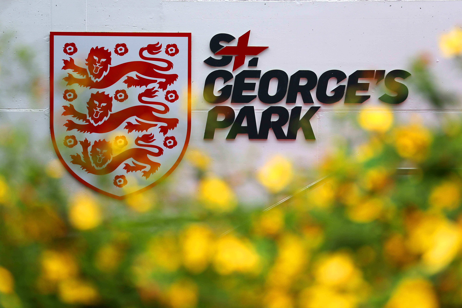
<question>Compute the real length of the signage on wall at <155, 100>. (Unit: meters) A rough figure will do.</question>
<answer>2.7</answer>
<question>depth from camera for the signage on wall at <155, 100>
(Unit: meters) A rough figure will do.</question>
<answer>3.8</answer>
<question>Determine the length of the red star shape at <241, 51>. (Unit: meters) A rough figure will do.</question>
<answer>0.4</answer>
<question>I want to know how far the red star shape at <241, 51> is from the camera. (Unit: meters) A rough figure will do.</question>
<answer>3.8</answer>
